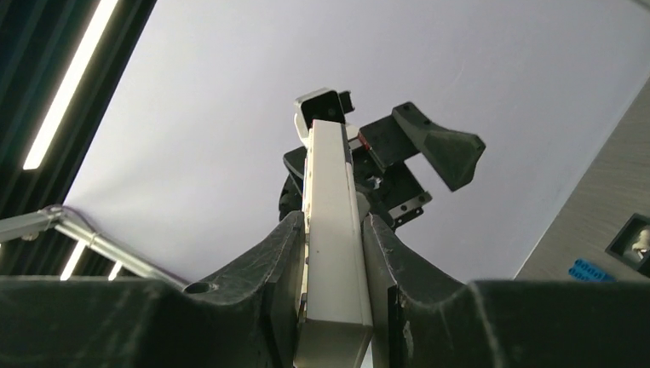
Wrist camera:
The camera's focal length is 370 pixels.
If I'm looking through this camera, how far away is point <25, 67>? 6.8 feet
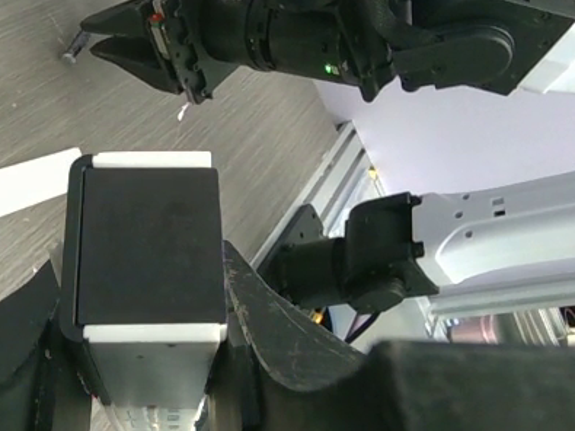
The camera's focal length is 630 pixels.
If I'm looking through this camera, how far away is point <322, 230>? 2.4 feet
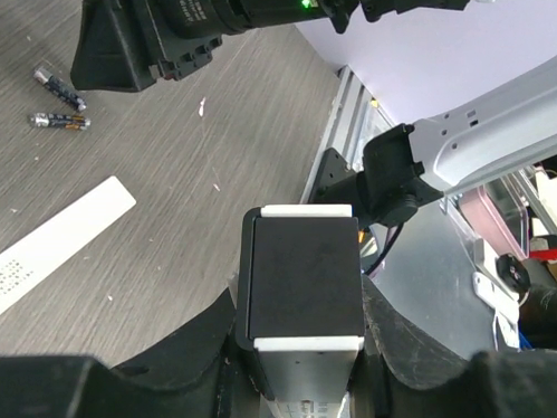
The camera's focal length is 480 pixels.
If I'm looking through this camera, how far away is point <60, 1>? 1.4 feet
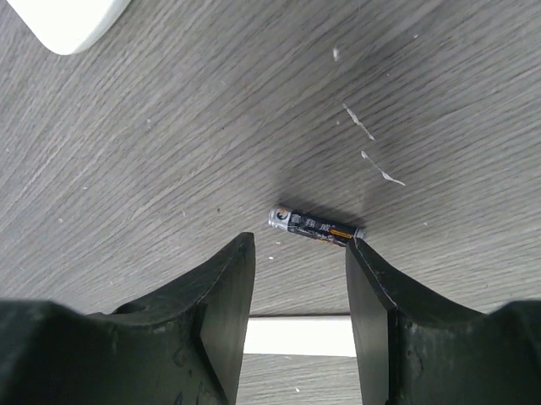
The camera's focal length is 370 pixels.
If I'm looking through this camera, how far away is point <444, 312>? 0.2 feet
